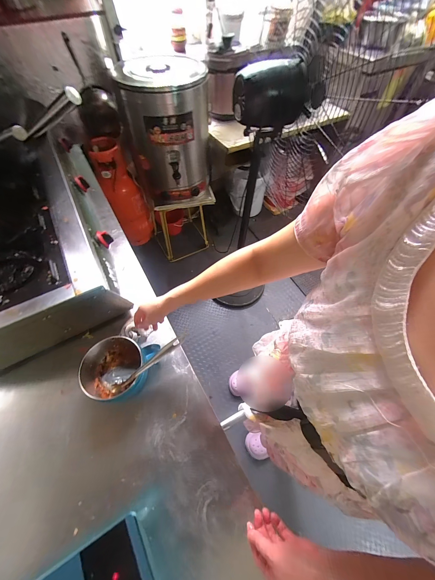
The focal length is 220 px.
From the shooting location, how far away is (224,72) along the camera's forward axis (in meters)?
1.041

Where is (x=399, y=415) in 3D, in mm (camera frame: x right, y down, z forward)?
(140, 97, 167)

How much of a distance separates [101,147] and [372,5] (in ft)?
6.438

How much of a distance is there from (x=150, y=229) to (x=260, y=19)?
4.240ft

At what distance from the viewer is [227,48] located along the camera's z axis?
1067 mm

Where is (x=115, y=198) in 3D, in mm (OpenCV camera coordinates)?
(-617, -551, 1304)

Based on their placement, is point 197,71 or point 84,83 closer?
point 197,71

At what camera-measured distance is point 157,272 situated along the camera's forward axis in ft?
5.098

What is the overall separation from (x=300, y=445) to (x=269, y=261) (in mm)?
288

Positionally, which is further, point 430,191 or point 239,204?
point 239,204

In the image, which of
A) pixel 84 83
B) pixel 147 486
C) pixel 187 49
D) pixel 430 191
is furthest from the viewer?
pixel 187 49

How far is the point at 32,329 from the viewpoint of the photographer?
48.5 centimetres

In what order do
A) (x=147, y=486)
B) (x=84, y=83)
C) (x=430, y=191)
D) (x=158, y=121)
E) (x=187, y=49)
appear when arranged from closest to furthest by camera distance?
(x=430, y=191)
(x=147, y=486)
(x=158, y=121)
(x=84, y=83)
(x=187, y=49)

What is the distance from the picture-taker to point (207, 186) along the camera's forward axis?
1282 millimetres

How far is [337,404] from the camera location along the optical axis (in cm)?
20.5

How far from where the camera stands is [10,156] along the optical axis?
2.244 ft

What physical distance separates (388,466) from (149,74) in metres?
1.349

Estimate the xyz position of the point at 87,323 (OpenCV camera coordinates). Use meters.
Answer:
(-0.349, 0.090, 0.580)

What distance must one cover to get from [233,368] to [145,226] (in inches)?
43.33

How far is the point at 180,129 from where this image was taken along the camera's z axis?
950 millimetres

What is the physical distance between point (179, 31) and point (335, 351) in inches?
67.35

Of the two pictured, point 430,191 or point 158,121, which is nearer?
point 430,191

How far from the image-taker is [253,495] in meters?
0.446
